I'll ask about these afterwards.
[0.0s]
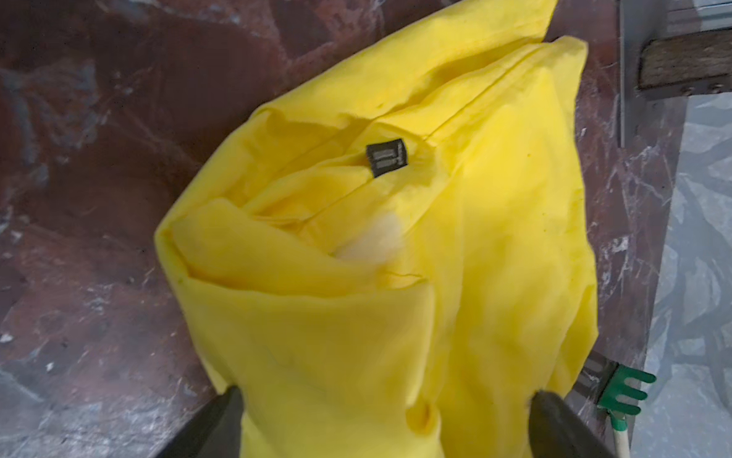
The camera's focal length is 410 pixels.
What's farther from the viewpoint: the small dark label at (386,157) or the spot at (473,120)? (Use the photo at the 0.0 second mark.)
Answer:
I'd go with the spot at (473,120).
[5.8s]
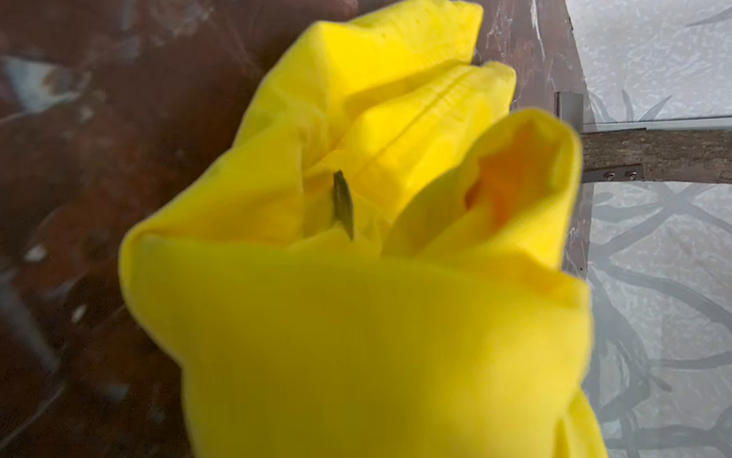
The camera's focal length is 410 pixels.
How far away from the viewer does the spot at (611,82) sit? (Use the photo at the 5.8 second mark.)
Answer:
It's 64.4 cm away.
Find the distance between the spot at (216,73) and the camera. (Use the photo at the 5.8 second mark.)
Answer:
About 11.7 cm.
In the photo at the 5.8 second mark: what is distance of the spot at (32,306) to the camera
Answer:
Depth: 9.1 cm.
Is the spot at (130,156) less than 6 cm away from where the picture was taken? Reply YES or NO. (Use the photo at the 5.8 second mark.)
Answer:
NO
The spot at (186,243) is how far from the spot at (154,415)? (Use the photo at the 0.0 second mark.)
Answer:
approx 6.7 cm
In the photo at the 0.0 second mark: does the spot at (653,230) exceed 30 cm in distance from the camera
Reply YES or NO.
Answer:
YES
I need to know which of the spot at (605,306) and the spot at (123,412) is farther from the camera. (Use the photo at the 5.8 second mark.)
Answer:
The spot at (605,306).
